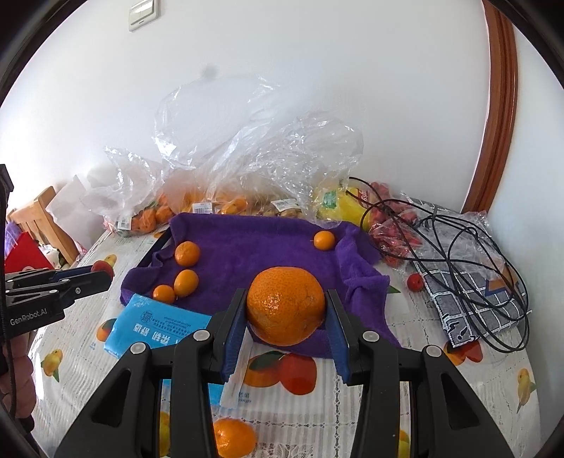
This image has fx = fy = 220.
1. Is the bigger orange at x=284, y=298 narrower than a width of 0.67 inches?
No.
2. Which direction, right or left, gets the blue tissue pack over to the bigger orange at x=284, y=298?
Right.
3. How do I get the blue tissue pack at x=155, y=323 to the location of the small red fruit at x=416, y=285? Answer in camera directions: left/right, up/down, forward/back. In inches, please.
12.9 inches to the right / 0.8 inches up / 3.5 inches forward.
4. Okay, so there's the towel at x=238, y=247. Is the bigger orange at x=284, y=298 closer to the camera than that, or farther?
Closer.
